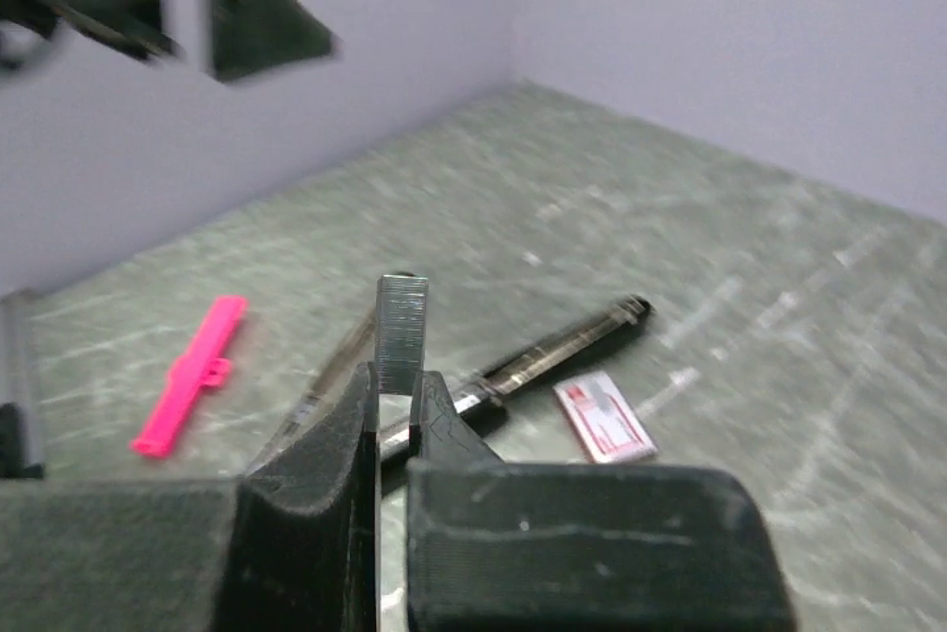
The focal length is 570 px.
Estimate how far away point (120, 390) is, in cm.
49.0
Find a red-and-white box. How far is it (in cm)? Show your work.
Position in the image: (613, 437)
Endpoints: (578, 434), (629, 406)
Size in pixels = √((629 − 578)² + (434 − 406)²) = 58 px
Actual size ≈ 4.0 cm
Distance from the camera = focal length × actual size / size in pixels = 570 × 4.0 / 58 = 39.3 cm
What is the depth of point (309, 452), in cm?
9.1
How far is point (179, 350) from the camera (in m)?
0.515
